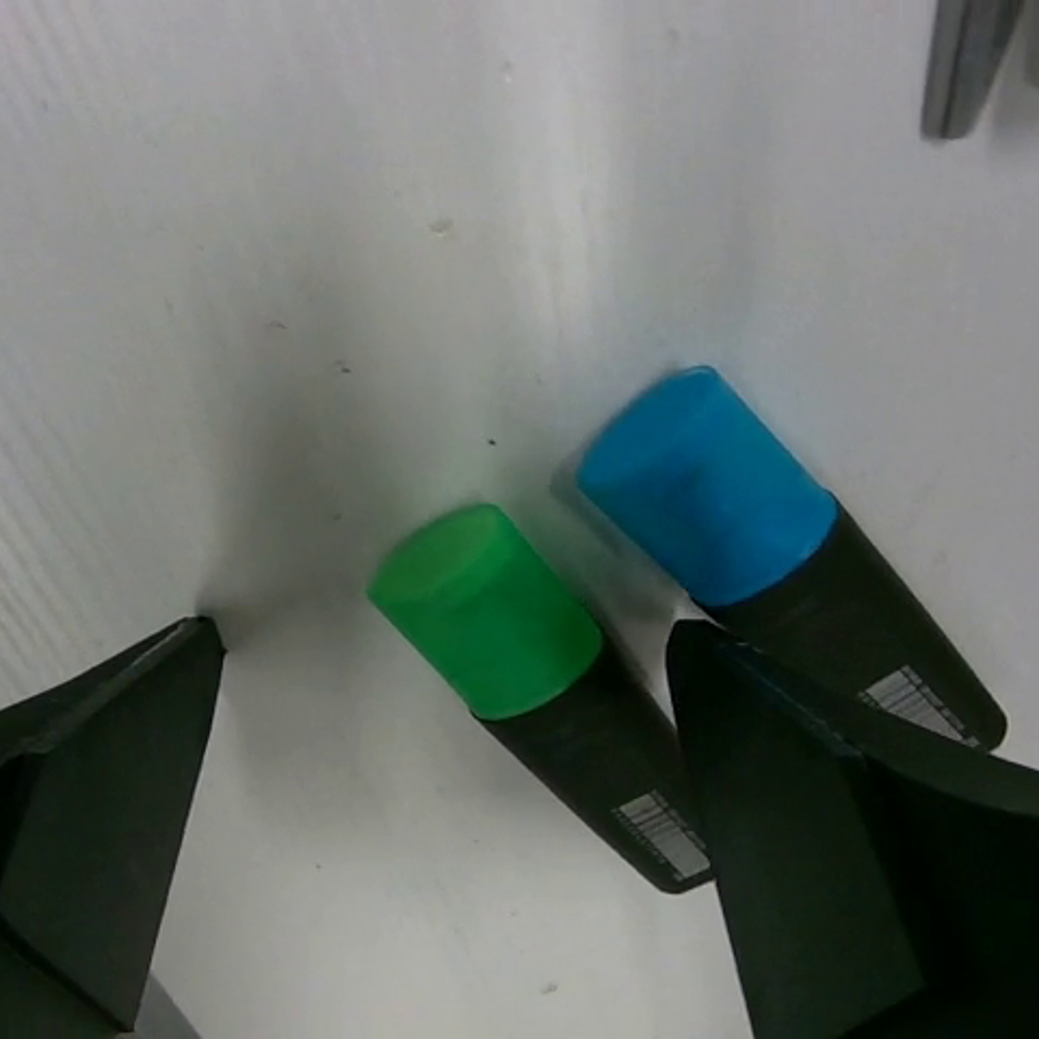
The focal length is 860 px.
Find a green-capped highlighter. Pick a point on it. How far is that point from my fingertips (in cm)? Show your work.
Where the fingertips would meet: pixel (438, 635), depth ≈ 14.9 cm
Green-capped highlighter: pixel (468, 589), depth ≈ 13.0 cm
Ahead = object depth − fingertip depth = 13.0 − 14.9 = -1.9 cm
Right of the fingertips ≈ 0.5 cm
Down from the fingertips ≈ -1.0 cm
Total distance = √(ahead² + right² + down²) = √((-1.9)² + 0.5² + (-1.0)²) = 2.2 cm
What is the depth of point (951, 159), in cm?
11.4
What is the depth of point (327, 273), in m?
0.118
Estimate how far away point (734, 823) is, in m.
0.115
